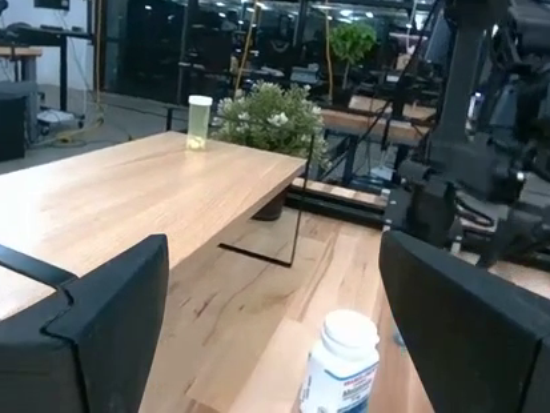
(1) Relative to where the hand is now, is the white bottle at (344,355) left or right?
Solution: Right.
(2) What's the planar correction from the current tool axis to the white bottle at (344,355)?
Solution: It's 6.9 cm to the right and 17.2 cm down.
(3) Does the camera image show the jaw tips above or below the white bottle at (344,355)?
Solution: The jaw tips appear above the white bottle at (344,355) in the camera image.
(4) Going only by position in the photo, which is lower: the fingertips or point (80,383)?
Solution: Point (80,383) is lower in the photo.
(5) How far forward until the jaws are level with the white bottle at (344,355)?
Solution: Looks like 15.3 cm.
